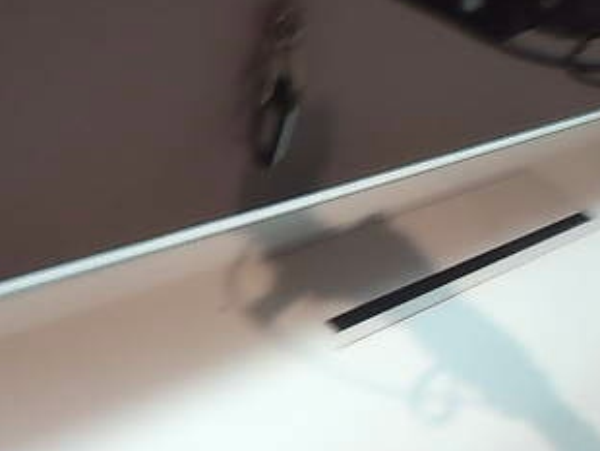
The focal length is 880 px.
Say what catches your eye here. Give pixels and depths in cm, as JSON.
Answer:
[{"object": "dark strip", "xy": [461, 271], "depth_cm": 74.6}, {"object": "keys", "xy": [277, 103], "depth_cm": 64.2}]

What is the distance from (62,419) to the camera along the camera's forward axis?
532 millimetres

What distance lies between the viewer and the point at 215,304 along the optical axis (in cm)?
64.5

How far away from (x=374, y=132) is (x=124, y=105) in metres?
0.262

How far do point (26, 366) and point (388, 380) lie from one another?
0.780 ft

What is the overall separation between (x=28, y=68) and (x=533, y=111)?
0.596m

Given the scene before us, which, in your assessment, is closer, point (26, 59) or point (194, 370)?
point (26, 59)

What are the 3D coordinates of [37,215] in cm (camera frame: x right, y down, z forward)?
(-16.3, -0.6, 57.0)

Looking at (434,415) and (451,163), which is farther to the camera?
(451,163)

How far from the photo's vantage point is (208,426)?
55.0cm

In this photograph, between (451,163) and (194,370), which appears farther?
(451,163)

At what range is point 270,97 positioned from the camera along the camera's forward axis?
637 mm

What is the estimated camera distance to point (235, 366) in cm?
59.7

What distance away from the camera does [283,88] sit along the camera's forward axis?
63.6 cm

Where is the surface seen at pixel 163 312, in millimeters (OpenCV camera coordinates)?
(-95, 61, 626)

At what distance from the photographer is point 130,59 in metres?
0.546

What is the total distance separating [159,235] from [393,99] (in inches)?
9.26

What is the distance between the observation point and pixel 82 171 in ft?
1.873
